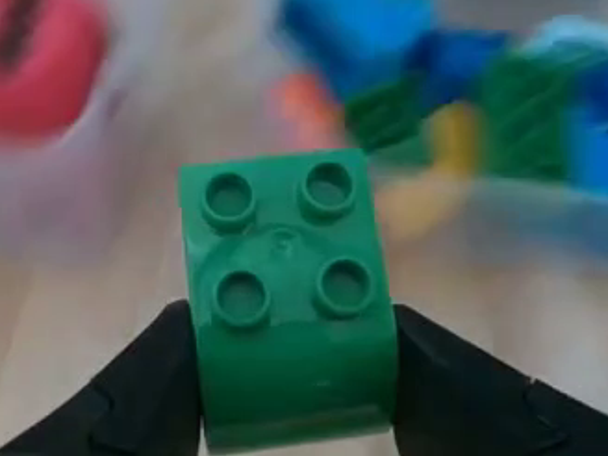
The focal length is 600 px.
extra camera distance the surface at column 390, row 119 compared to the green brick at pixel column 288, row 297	0.147 meters
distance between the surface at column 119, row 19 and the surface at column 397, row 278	0.217 meters
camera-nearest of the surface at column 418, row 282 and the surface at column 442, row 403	The surface at column 442, row 403
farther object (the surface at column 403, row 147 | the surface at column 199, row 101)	The surface at column 199, row 101
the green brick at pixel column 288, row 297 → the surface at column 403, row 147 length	0.155 meters
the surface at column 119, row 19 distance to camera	0.336 meters
